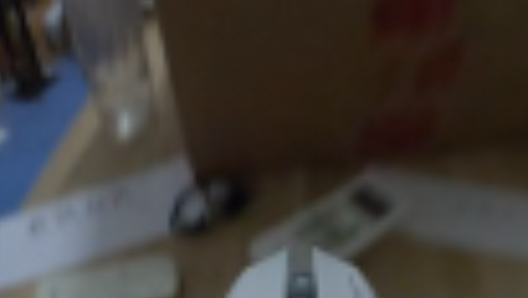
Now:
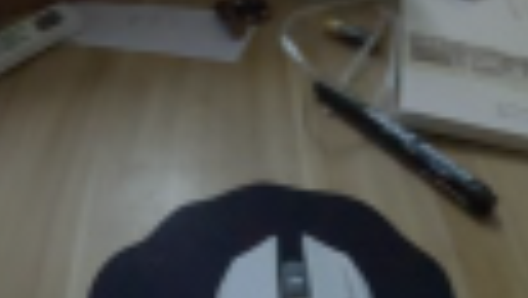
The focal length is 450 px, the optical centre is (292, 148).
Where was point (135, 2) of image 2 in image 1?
[446, 177]
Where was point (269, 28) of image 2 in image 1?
out of view
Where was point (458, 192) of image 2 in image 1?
out of view
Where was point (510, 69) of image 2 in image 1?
out of view
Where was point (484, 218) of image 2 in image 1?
out of view
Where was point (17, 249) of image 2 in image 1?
out of view
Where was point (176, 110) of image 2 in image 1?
out of view
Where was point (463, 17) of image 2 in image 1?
out of view
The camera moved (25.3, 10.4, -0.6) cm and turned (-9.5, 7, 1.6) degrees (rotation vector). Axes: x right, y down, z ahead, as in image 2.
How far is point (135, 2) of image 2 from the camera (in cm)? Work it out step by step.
Match in image 1: (446, 177)
Lens distortion: too large to triangulate
Depth ≈ 42.2 cm
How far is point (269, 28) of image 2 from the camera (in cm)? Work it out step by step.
Match in image 1: out of view, so can't triangulate
Depth ≈ 38.5 cm
